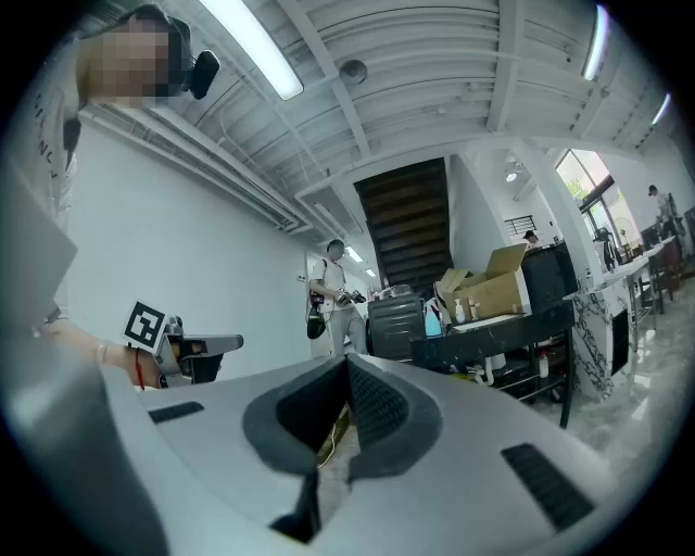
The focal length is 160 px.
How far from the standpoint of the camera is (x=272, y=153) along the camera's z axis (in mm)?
1498

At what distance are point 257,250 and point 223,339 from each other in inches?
81.57

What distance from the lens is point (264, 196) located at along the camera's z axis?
1.73m

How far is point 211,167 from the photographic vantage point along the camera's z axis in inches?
49.46

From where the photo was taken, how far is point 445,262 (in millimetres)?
2744

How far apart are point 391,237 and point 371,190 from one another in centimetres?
85.3

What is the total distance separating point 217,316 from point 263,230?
4.271 ft

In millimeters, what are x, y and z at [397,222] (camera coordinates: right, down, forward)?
(803, -862, 2457)

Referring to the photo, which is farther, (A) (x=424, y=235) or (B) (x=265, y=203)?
(A) (x=424, y=235)

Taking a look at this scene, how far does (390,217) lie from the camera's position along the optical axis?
232.1cm

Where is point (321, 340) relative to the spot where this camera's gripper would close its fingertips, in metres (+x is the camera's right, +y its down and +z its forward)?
(-0.446, 1.097, 2.696)

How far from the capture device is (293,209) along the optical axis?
2064 mm

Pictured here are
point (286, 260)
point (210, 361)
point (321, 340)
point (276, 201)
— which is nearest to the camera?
point (210, 361)

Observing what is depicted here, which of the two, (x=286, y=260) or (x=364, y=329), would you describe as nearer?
(x=364, y=329)

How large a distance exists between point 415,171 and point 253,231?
7.477 feet

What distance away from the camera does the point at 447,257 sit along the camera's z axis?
2.64 m

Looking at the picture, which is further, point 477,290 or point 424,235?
point 424,235

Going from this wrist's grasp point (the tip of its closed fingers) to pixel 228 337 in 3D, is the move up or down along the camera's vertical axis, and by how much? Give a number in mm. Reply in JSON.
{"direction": "down", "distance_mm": 46}

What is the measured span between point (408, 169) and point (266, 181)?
1.88 meters

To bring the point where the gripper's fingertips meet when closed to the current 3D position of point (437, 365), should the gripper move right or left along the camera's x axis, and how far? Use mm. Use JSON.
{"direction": "right", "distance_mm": 436}

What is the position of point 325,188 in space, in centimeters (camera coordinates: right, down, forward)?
(-31.4, -125.5, 215.5)

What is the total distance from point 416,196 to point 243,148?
2268mm

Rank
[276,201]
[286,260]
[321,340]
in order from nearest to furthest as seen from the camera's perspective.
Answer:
[276,201] → [286,260] → [321,340]

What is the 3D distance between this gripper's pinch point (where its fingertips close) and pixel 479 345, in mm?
852

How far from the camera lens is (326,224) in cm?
258.5

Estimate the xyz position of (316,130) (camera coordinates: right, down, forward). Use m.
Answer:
(-0.321, -1.522, 1.360)

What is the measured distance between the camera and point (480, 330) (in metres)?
0.63
